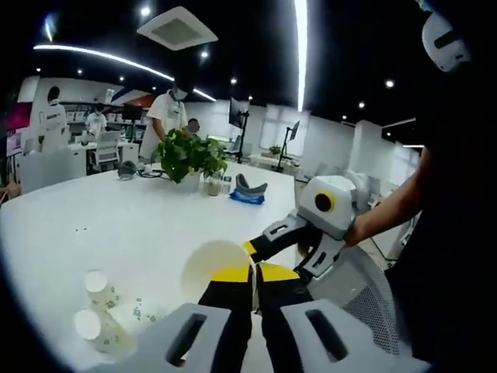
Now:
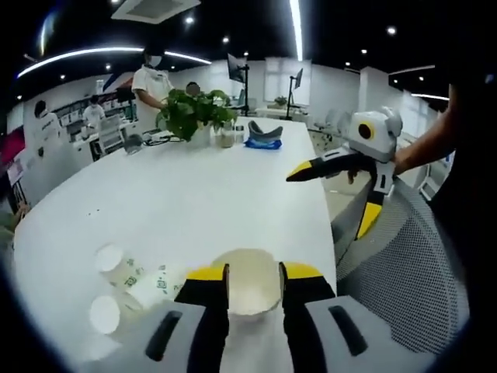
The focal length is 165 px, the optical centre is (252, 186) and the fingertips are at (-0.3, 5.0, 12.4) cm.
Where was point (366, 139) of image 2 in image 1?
[324, 212]
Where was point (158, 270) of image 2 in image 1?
[134, 300]
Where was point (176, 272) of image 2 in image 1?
[150, 306]
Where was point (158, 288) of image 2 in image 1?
[133, 315]
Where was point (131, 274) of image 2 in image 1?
[112, 299]
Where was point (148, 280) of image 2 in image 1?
[126, 307]
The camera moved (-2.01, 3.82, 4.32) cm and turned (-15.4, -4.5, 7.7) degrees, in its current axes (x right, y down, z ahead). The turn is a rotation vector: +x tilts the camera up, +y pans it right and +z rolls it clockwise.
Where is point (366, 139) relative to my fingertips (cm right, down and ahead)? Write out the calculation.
In image 1: (324, 212)
Lens distortion: too large to triangulate
Estimated depth ≈ 19.3 cm
Right of the camera ≈ 16.9 cm
Down from the camera ≈ -6.9 cm
From the fingertips = (right, down, depth) − fingertips = (16.9, -6.9, 19.3) − (-0.3, 5.0, 12.4) = (17.2, -11.9, 6.9) cm
Between the fingers? no
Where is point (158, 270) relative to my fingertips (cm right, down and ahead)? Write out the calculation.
In image 1: (134, 300)
Lens distortion: too large to triangulate
Estimated depth ≈ 16.7 cm
Right of the camera ≈ -12.2 cm
Down from the camera ≈ 10.9 cm
From the fingertips = (right, down, depth) − fingertips = (-12.2, 10.9, 16.7) − (-0.3, 5.0, 12.4) = (-11.9, 5.9, 4.3) cm
Between the fingers? no
